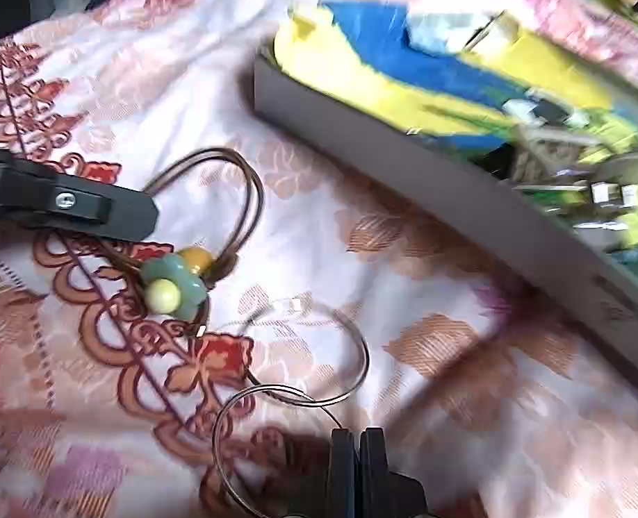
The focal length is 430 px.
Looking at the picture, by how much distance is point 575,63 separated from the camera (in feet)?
0.913

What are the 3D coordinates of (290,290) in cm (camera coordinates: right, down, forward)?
(-1.1, 1.2, 16.5)

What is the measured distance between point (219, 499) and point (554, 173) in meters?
0.158

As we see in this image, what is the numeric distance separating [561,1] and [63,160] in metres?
0.923

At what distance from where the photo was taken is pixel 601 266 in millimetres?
109

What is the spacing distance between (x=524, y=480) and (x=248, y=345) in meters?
0.102

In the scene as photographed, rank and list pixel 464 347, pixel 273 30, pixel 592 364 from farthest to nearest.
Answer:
pixel 273 30 → pixel 464 347 → pixel 592 364

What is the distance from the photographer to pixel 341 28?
0.218 m

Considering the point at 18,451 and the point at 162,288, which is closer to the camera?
the point at 18,451

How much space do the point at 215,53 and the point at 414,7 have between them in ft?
0.543

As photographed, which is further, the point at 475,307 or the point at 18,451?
the point at 475,307

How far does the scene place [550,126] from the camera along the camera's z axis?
0.240m

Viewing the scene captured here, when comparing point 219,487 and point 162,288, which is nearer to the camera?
point 219,487

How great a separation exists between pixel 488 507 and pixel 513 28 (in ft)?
1.150

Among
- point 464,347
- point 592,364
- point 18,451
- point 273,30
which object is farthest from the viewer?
point 273,30

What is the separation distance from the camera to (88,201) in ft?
0.395

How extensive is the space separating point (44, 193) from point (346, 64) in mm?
179

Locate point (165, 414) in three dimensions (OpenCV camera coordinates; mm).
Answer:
(-50, 48, 124)

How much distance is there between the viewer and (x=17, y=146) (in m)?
0.181

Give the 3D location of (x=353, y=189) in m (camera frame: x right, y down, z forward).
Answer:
(0.015, -0.032, 0.191)

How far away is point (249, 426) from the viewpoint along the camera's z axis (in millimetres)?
126

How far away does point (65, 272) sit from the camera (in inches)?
5.60

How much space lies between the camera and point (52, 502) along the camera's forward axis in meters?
0.083
